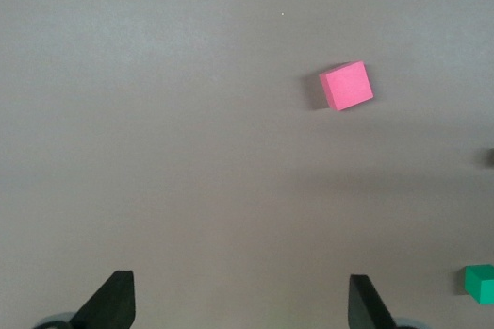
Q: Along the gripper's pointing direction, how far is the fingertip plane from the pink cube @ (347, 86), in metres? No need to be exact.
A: 0.40
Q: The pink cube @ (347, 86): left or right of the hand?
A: right
